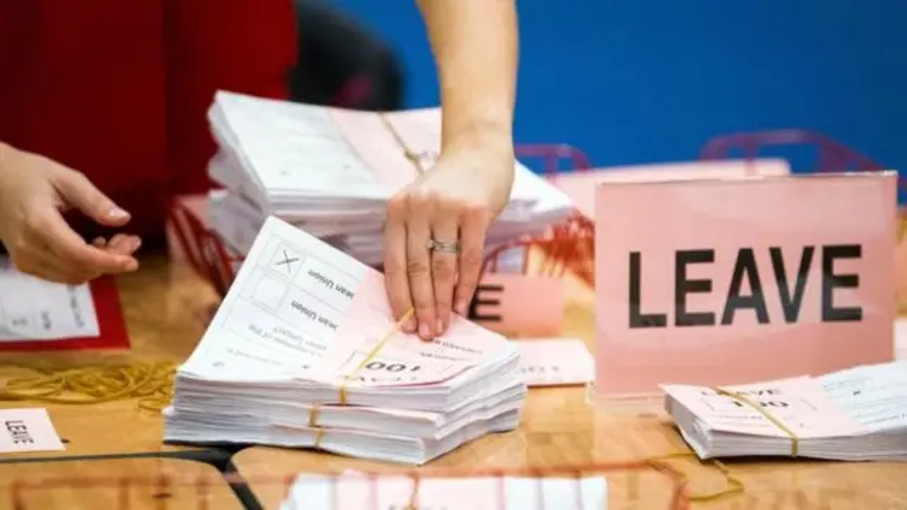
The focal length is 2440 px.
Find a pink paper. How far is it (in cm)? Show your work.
Position in the image: (729, 244)
Endpoints: (595, 303), (893, 258)
Size in the image = sqrt((893 - 595)^2 + (303 - 258)^2) = 301 px
True size: about 20.0 cm
Depth = focal length * true size / size in the image = 2440 * 20.0 / 301 = 162.1 cm
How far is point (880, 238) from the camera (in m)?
1.647
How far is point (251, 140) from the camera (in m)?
1.802
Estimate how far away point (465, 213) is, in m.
1.615
